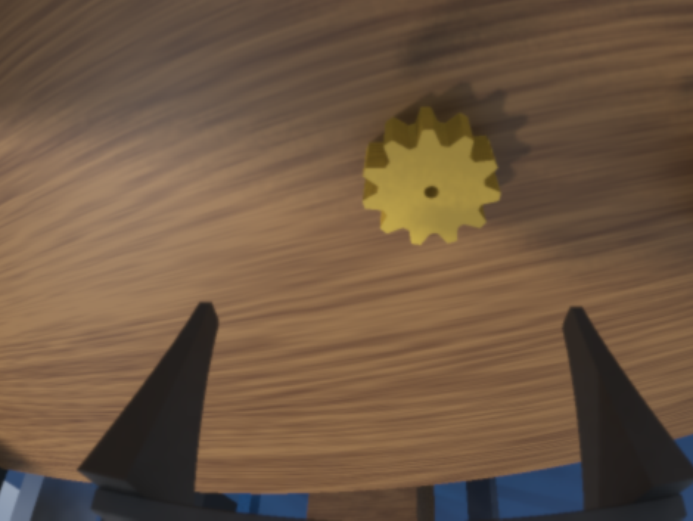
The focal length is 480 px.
Q: How far must the fingertips go to be at the gear?
[1] 1.0 inches
[2] 1.5 inches
[3] 0.6 inches
[4] 2.4 inches
A: 4
Q: Robot self-check: advance 1.8 inches in gripper direction; still short of the spot at pixel (x=519, y=67)?
[1] No
[2] Yes
A: 2
Q: Would you say the spot at pixel (x=505, y=326) is less than 8 inches from the gripper's fingertips?
[1] Yes
[2] No
A: 1
Q: Along the direction of approach, how far does the spot at pixel (x=255, y=239) lie ahead of the tips?
[1] 3.0 inches
[2] 1.6 inches
A: 1
Q: Left of the end effector or right of it, where's the spot at pixel (x=255, y=239)?
[1] left
[2] right
A: 1
Q: lateral delta fingertips to the spot at pixel (x=519, y=67)
[1] 1.8 inches left
[2] 1.8 inches right
A: 2
